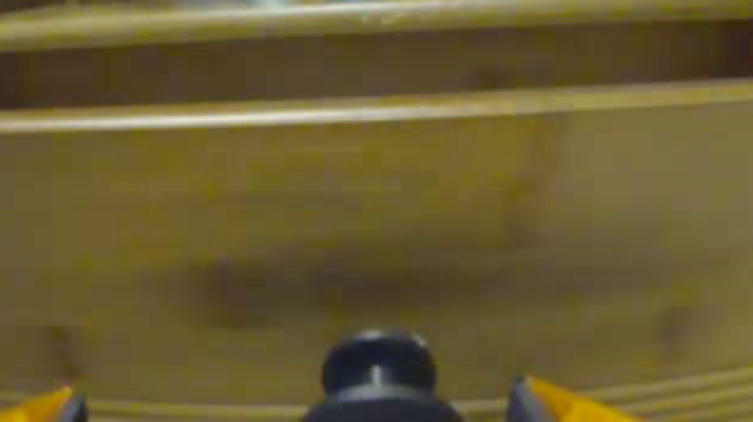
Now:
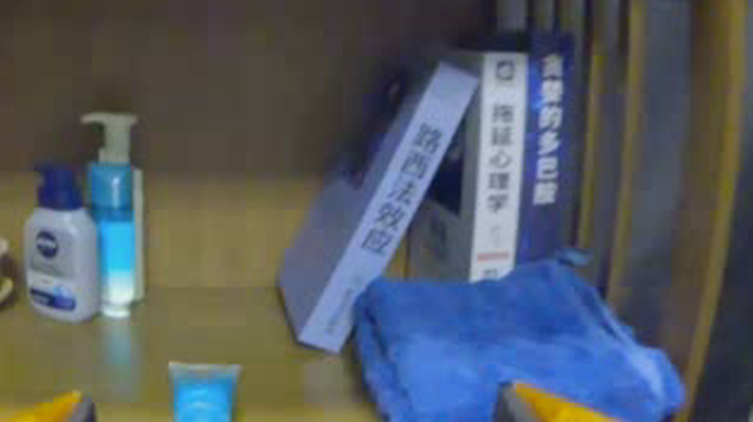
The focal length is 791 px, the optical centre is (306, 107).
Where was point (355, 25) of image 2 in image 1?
out of view
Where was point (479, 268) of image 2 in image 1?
out of view
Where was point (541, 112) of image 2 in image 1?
out of view
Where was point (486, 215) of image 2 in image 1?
out of view
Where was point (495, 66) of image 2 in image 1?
out of view
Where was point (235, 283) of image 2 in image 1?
out of view
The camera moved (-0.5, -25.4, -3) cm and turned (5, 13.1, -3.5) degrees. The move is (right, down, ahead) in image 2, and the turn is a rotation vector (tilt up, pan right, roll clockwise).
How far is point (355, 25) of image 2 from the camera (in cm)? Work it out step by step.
Same point in image 1: out of view, so can't triangulate
Depth by eye ~ 71.4 cm
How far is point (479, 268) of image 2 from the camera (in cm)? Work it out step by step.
Same point in image 1: out of view, so can't triangulate
Depth by eye ~ 56.6 cm
